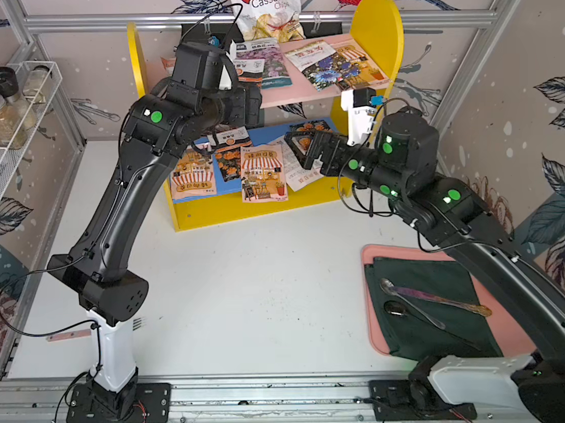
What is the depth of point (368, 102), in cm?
57.0
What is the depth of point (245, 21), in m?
0.878
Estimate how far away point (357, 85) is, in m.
0.764
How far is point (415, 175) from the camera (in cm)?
48.9
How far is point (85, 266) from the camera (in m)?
0.459
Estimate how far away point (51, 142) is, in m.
1.135
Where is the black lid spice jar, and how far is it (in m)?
(2, 81), 0.741 m
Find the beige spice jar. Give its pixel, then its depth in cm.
(3, 127), 73.4 cm
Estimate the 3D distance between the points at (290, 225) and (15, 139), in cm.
69.6
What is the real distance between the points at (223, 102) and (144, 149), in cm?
16.9
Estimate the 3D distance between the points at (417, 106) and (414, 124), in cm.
83.1
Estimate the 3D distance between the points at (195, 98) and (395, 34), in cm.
44.7
